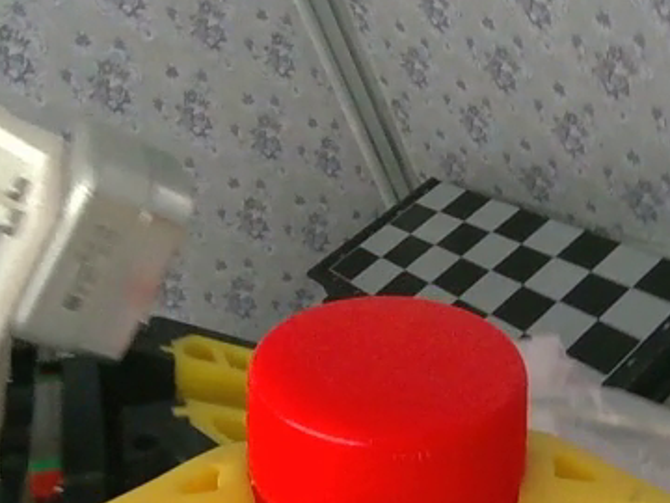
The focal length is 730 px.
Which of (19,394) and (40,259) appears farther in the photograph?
(19,394)

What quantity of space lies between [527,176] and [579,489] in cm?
67.8

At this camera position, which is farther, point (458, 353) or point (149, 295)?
point (149, 295)

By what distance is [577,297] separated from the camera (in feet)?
1.85

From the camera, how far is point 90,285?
150 millimetres

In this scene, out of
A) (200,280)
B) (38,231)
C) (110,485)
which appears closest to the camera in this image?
(38,231)

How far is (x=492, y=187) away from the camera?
776 millimetres

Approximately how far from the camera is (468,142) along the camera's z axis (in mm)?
761

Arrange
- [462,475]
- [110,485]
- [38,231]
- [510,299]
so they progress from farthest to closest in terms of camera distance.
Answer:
[510,299] → [110,485] → [38,231] → [462,475]

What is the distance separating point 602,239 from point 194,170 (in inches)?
15.37

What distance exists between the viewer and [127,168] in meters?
0.15

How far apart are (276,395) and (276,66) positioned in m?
0.72

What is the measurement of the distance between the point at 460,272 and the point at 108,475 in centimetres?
51.1

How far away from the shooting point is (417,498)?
6.6 cm

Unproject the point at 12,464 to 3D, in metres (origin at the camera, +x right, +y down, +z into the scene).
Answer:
(-0.071, 0.046, 0.165)

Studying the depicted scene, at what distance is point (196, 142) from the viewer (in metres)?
0.72

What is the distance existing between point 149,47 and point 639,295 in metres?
0.48

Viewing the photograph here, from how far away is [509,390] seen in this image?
7.1cm

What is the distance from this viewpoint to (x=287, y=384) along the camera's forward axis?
7.2cm

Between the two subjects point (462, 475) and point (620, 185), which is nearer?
point (462, 475)

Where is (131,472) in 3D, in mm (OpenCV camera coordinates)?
(-46, 50, 170)

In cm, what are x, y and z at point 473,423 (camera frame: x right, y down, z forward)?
(1.3, 1.6, 6.7)

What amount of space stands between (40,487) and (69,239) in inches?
2.11
